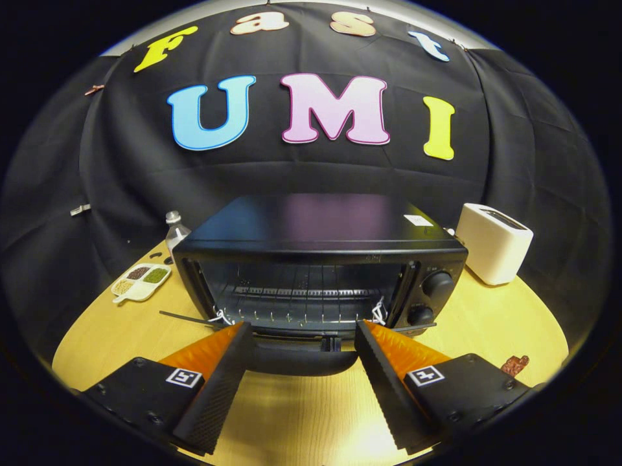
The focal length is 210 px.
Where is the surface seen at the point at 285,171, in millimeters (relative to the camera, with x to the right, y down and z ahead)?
(-82, -231, 668)

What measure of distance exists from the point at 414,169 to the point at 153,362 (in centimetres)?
84.7

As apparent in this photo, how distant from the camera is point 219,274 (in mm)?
274

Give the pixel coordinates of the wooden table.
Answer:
(109, 336)

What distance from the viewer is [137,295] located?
13.60 inches

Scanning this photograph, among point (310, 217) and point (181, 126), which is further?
point (181, 126)

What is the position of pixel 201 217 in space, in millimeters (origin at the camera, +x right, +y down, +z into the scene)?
(-399, -70, 700)

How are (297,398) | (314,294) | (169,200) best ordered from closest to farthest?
(297,398), (314,294), (169,200)

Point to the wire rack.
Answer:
(304,291)

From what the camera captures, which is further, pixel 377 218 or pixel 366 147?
pixel 366 147

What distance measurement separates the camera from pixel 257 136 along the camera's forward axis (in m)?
0.61

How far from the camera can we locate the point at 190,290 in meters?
0.23

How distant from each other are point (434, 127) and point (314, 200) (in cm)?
68.0

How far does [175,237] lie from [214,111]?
20.41 inches

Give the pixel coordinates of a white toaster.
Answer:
[492,243]

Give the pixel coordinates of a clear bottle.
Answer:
(175, 228)

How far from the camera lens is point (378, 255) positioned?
191mm

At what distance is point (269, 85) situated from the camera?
0.53 meters

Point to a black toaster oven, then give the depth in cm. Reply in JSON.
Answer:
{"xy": [323, 246], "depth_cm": 20.0}

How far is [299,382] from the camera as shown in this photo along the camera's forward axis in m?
0.21

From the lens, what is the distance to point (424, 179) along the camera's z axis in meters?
0.70

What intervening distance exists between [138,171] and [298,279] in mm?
741
